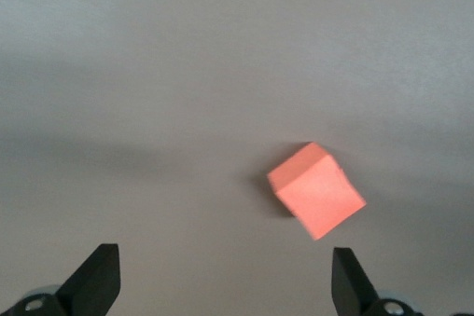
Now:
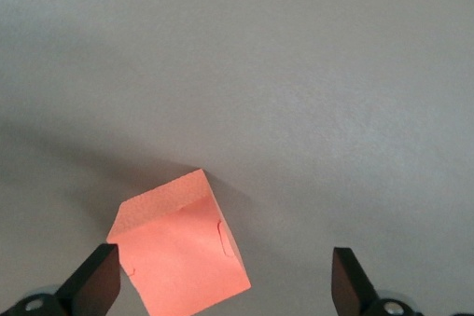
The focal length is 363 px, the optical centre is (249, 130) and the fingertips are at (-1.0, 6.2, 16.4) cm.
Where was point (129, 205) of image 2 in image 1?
[274, 175]
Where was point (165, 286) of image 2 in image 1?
[315, 213]
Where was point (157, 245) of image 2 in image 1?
[303, 191]
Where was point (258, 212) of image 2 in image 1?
[360, 162]
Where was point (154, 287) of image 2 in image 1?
[308, 215]
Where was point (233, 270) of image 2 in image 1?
[353, 196]
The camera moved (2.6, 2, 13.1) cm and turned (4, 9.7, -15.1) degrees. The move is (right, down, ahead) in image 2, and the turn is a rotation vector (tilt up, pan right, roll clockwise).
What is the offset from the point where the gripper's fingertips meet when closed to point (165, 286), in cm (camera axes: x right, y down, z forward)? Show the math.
In image 1: (315, 213)
Lens distortion: small
Without the rotation = (315, 213) rotated by (-4, -9.7, 15.1) degrees = (227, 245)
Disparity in x = 227 - 165 = 62 px
Pixels from centre = 227 - 249 = -22 px
Depth = (focal length · move right - pixels from centre · move ahead) / disparity = (363 · 2.6 - (-22) · 13.1) / 62 = (943.8 - (-288.2)) / 62 = 1232 / 62 = 19.9 cm
Right of the camera = (x - centre x) · depth / focal length = (165 - 249) · 19.9 / 363 = -4.6 cm
Down from the camera = (y - centre y) · depth / focal length = (286 - 130) · 19.9 / 363 = 8.6 cm
From the fingertips = (right, down, depth) - fingertips = (-4.6, 8.6, 19.9) - (-1.0, 6.2, 16.4) = (-3.6, 2.4, 3.5) cm
Between the fingers? no
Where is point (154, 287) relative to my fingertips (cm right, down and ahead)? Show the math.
In image 1: (308, 215)
Lens distortion: small
Without the rotation = (308, 215) rotated by (-4, -9.7, 15.1) degrees = (220, 246)
Disparity in x = 220 - 154 = 66 px
Pixels from centre = 220 - 249 = -29 px
Depth = (focal length · move right - pixels from centre · move ahead) / disparity = (363 · 2.6 - (-29) · 13.1) / 66 = (943.8 - (-379.9)) / 66 = 1323.7 / 66 = 20.1 cm
Right of the camera = (x - centre x) · depth / focal length = (154 - 249) · 20.1 / 363 = -5.3 cm
Down from the camera = (y - centre y) · depth / focal length = (287 - 130) · 20.1 / 363 = 8.7 cm
From the fingertips = (right, down, depth) - fingertips = (-5.3, 8.7, 20.1) - (-1.0, 6.2, 16.4) = (-4.3, 2.5, 3.7) cm
Between the fingers? no
